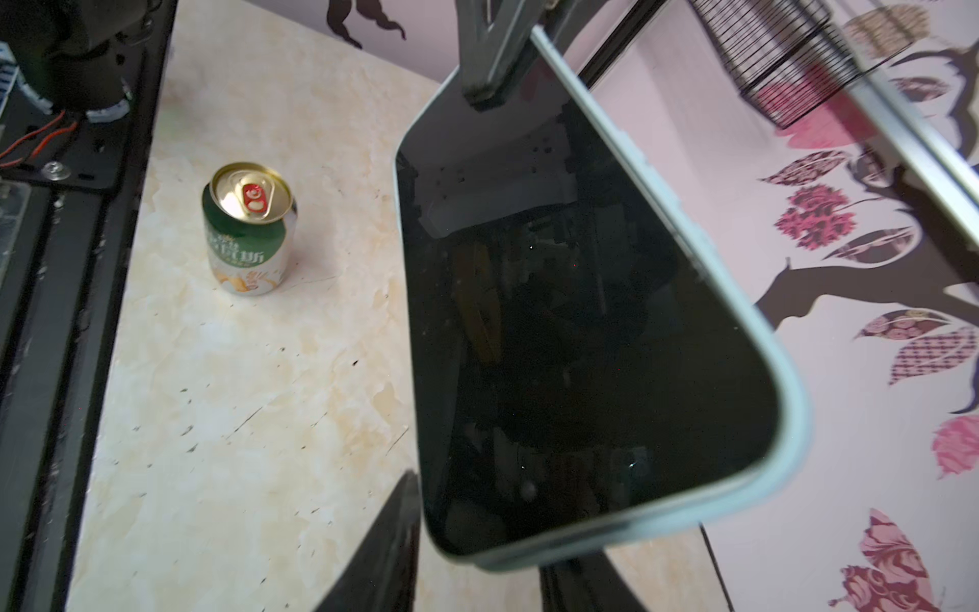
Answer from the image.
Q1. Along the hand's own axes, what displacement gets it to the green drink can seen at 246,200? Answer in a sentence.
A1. That's 178 mm to the left, 31 mm up and 199 mm forward.

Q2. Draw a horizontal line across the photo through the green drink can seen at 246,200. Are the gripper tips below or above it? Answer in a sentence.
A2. In the photo, the gripper tips are below the green drink can seen at 246,200.

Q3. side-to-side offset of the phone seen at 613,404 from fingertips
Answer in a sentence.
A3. It's 27 mm to the right.

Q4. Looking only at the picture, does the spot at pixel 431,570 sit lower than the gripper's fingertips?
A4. Yes.

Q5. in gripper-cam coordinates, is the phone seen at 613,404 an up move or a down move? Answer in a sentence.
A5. Go up to aim at the phone seen at 613,404.

